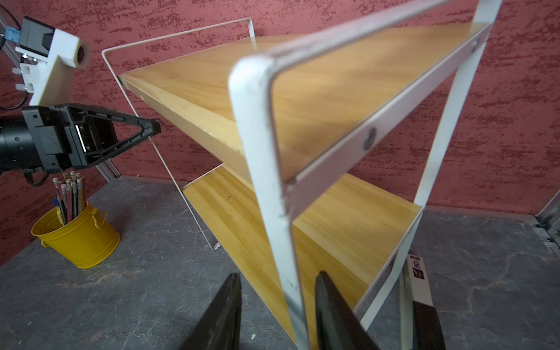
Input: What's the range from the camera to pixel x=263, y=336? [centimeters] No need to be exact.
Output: ~31 centimeters
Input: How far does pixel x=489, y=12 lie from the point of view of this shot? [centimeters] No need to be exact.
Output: ~14 centimeters
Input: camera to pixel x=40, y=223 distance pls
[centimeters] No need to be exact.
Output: ~40 centimeters
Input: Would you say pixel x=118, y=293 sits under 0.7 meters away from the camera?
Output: Yes
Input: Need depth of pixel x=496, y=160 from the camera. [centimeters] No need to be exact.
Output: ~38 centimeters
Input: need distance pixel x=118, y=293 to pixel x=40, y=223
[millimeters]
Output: ~215 millimeters
